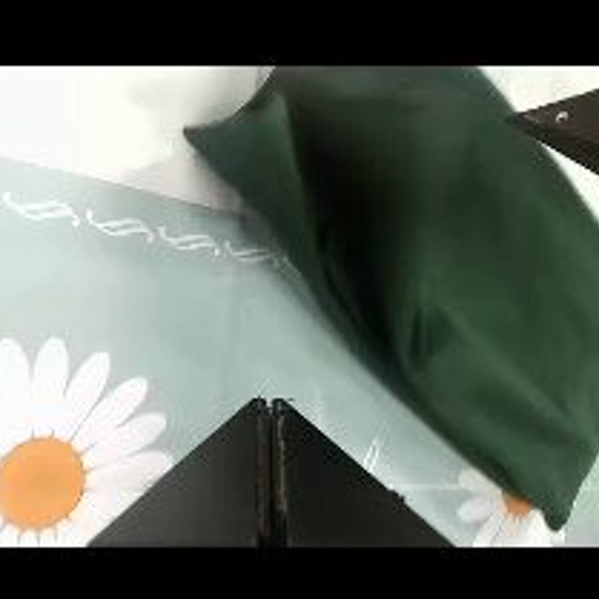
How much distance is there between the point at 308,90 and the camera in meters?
0.363

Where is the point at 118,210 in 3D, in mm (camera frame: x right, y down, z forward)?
(-80, -39, 304)

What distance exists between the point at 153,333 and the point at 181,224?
0.173 feet

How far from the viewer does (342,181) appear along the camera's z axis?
372 mm

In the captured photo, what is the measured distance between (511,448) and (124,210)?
28.6cm

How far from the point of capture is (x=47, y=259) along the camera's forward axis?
0.285 metres

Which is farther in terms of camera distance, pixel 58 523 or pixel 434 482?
pixel 434 482

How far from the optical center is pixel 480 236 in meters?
0.435

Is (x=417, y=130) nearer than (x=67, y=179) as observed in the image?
No

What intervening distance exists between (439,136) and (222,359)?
0.639 ft

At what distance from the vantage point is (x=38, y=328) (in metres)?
0.281

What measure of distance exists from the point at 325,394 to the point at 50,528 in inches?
5.97

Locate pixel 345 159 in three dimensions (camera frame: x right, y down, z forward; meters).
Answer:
(0.025, -0.076, 0.374)

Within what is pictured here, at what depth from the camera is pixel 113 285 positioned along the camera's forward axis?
30.1 cm

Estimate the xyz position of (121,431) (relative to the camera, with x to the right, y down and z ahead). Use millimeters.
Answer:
(-78, 58, 299)

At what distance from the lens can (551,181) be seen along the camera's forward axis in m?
0.476

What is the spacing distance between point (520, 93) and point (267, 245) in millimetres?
227

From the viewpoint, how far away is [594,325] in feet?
1.630

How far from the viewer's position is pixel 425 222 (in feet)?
1.337

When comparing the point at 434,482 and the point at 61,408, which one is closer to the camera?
the point at 61,408

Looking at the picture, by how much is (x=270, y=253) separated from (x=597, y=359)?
0.280 metres
